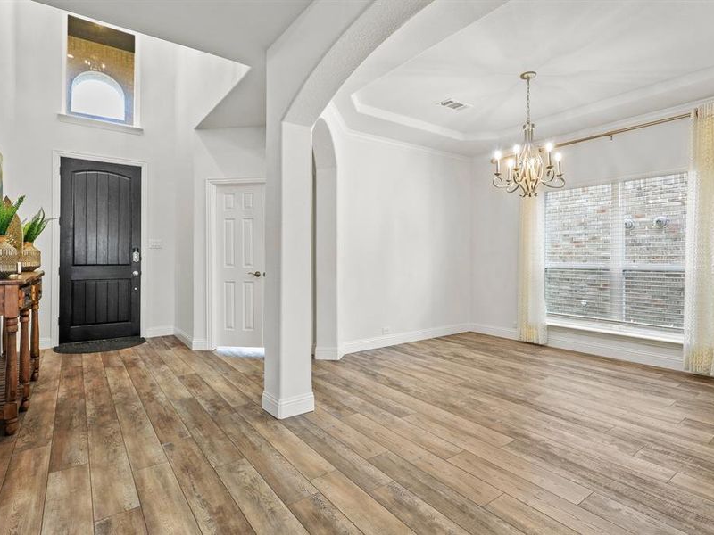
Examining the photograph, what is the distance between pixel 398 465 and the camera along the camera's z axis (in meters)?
2.22

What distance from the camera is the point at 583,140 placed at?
4.87 metres

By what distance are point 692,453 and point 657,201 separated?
3003mm

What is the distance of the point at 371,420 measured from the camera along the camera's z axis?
2.84m

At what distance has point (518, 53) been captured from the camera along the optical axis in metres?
3.25

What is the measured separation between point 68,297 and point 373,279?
389 centimetres

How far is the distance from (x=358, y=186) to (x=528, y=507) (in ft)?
12.7

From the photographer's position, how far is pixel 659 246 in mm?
4332

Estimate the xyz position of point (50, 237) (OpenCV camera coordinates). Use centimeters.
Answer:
(-378, -37, 495)

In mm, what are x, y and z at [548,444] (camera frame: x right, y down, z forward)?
(1208, 1117, 2484)

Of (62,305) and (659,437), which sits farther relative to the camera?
(62,305)

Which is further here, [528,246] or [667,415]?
[528,246]

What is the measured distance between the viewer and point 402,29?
8.49 ft

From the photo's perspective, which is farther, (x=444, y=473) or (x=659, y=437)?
(x=659, y=437)

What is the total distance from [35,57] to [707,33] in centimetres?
692

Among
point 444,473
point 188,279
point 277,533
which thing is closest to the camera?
point 277,533

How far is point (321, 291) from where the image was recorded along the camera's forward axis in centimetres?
466

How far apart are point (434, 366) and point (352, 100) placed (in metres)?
2.96

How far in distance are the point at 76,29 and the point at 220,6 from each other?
4.23 m

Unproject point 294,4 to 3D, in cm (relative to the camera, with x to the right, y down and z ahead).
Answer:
(-39, -167, 253)

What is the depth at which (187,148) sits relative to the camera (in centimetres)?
529

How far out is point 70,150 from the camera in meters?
5.08

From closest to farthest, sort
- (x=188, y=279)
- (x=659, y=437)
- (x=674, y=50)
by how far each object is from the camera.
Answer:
(x=659, y=437), (x=674, y=50), (x=188, y=279)
